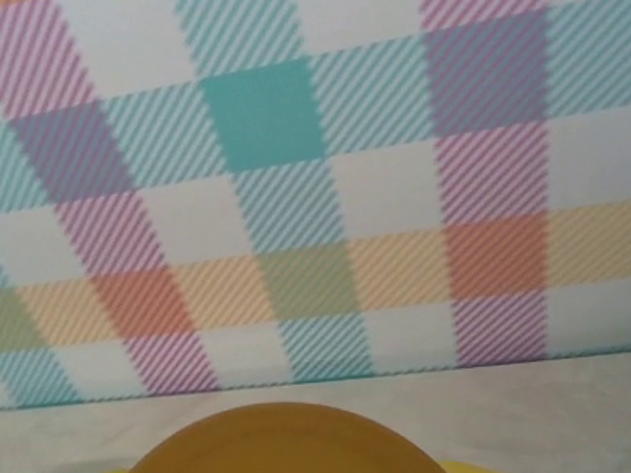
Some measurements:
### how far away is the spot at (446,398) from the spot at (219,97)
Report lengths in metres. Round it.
0.36 metres

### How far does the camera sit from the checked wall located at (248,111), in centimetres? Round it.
52 centimetres

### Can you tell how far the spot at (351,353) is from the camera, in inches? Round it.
26 inches

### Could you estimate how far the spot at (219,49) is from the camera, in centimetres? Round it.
49 centimetres

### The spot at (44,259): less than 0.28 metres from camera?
no

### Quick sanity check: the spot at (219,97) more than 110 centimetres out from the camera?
no

